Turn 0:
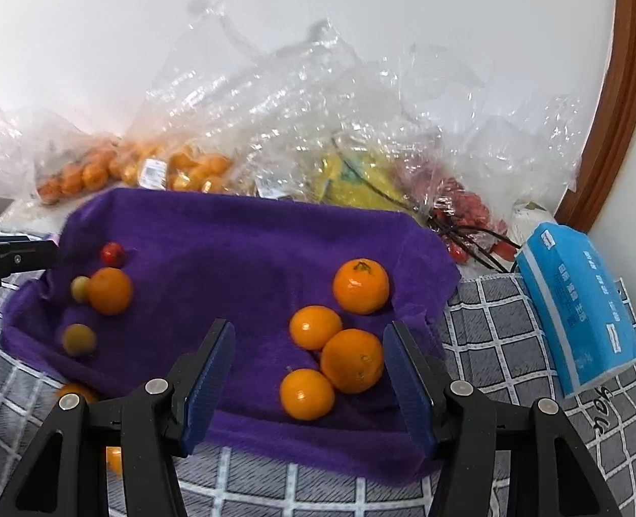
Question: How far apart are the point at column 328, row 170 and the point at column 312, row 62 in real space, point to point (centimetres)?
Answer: Approx. 13.4 cm.

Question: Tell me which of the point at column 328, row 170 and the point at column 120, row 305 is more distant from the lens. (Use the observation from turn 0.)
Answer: The point at column 328, row 170.

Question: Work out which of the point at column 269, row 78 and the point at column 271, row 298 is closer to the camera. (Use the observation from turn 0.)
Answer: The point at column 271, row 298.

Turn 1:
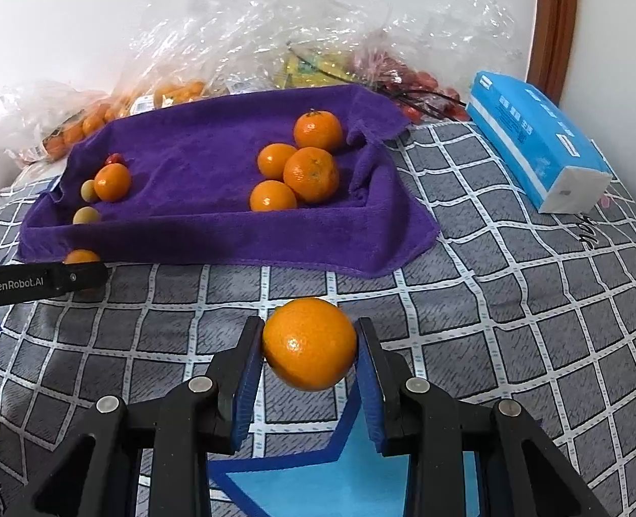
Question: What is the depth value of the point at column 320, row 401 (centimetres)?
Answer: Approx. 14.9 cm.

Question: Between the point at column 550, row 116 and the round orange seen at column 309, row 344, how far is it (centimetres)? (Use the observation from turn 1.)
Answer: Approx. 28.4 cm.

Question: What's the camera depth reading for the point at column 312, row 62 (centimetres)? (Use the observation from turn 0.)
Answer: Approx. 30.6 cm.

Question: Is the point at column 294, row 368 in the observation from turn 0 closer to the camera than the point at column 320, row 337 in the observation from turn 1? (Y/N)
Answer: N.

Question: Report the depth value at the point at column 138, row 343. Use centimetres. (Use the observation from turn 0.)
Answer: Approx. 20.8 cm.

